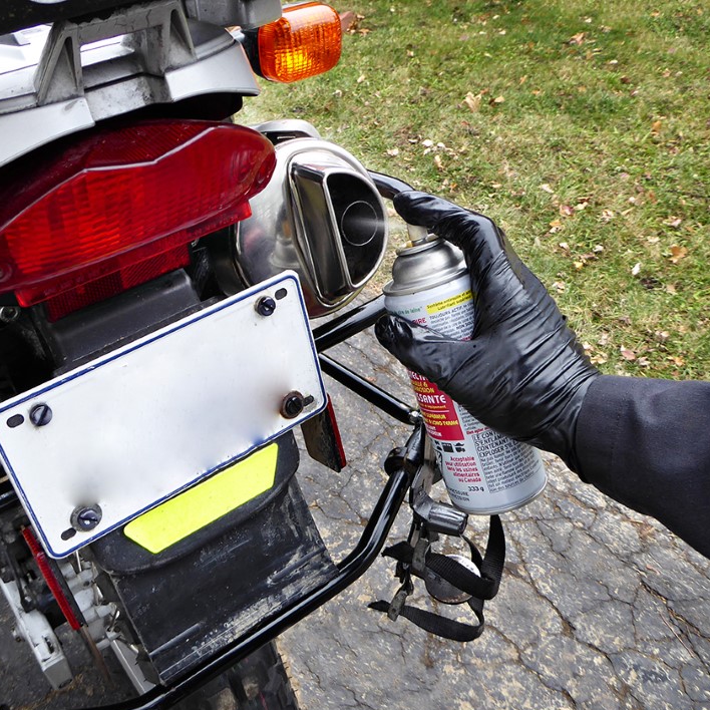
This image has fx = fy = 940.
How wide is the black nitrile glove located at (503, 340) where the fingers would close on it (cm)?
9.5 cm.
How wide is the chrome exhaust muffler located at (313, 227) where the fingers would close on it (cm)?
11.7 cm.
which is nearer, the aerosol spray can located at (448, 422) or the blank white license plate located at (157, 414)
The blank white license plate.
Camera-wise, the black mud flap located at (219, 574) or the tail light lens located at (95, 210), which is closer?
The tail light lens.
